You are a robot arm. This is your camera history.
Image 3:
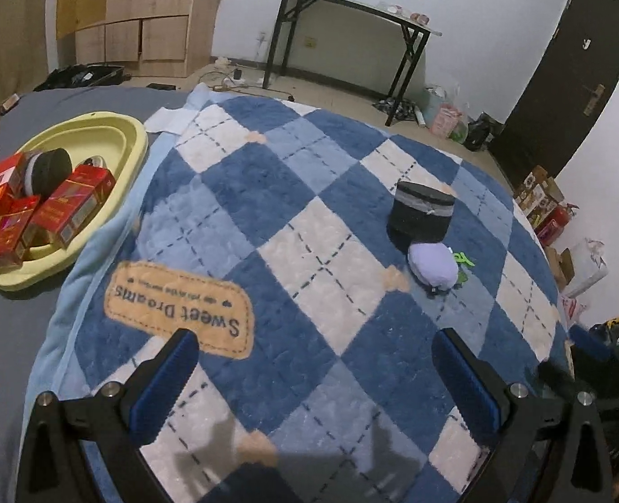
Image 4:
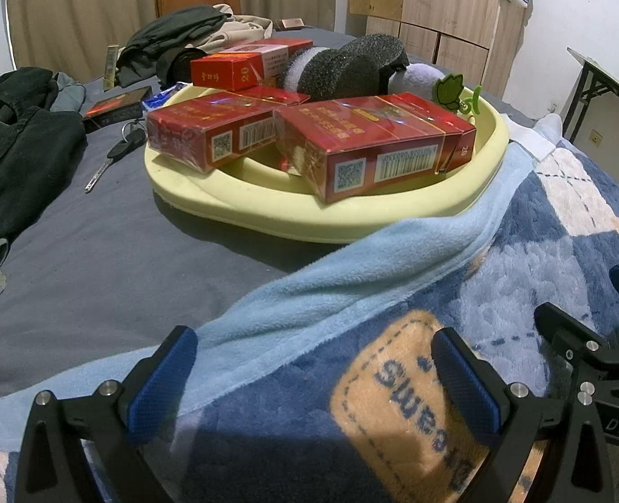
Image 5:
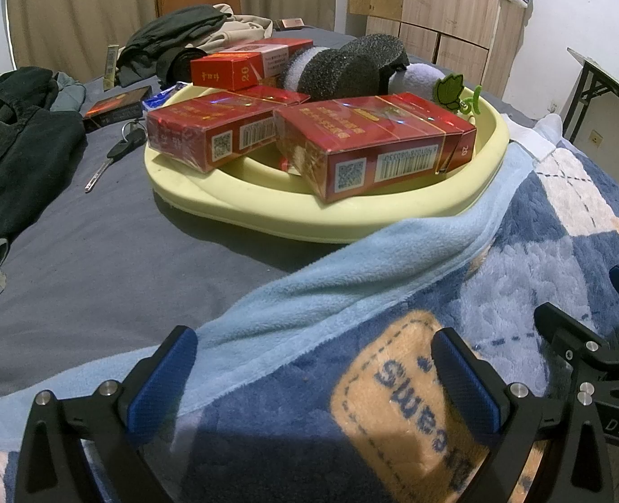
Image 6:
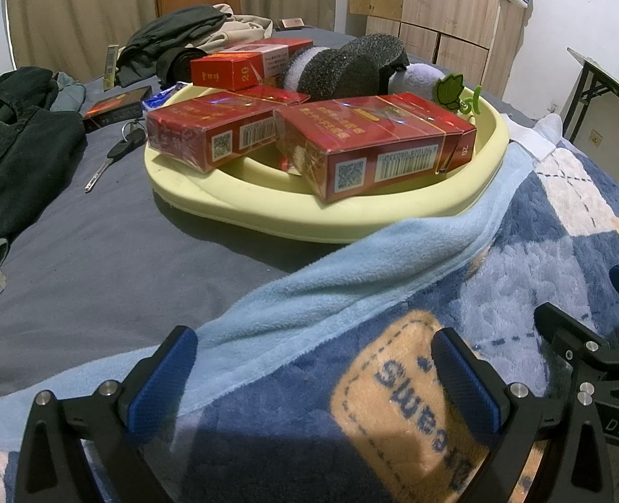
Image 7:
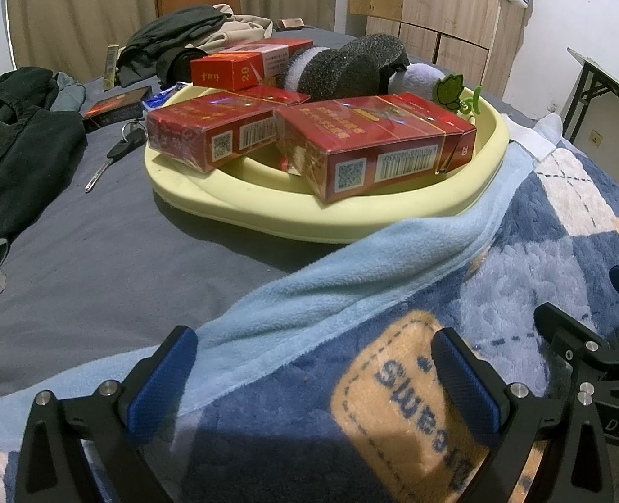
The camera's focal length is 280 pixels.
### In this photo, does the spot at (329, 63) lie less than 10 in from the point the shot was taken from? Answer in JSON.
{"value": true}

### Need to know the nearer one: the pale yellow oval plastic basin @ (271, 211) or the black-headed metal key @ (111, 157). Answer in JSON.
{"value": "pale yellow oval plastic basin"}

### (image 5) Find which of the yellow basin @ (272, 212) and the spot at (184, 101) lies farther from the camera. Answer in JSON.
{"value": "spot at (184, 101)"}

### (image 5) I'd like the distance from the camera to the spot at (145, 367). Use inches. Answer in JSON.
{"value_in": 3.0}

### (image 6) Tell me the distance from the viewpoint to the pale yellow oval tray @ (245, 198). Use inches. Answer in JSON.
{"value_in": 4.3}

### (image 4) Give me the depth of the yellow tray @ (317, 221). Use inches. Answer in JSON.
{"value_in": 4.1}

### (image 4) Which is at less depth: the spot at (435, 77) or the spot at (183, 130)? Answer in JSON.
{"value": "spot at (183, 130)"}

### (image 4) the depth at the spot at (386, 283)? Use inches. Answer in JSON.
{"value_in": 4.1}

